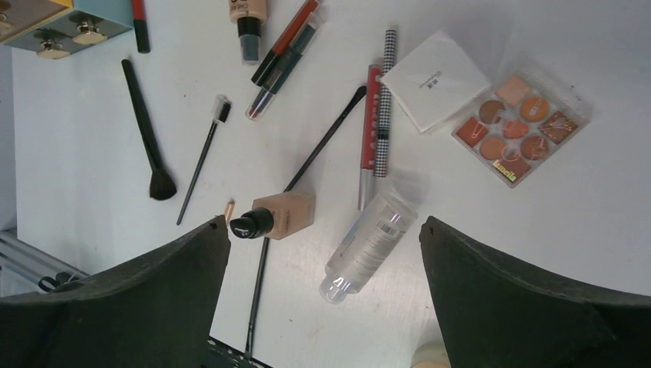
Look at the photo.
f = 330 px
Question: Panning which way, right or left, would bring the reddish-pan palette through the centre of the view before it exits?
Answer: right

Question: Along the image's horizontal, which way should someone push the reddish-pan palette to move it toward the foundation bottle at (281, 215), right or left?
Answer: left

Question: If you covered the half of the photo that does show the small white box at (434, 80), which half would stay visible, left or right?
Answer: left

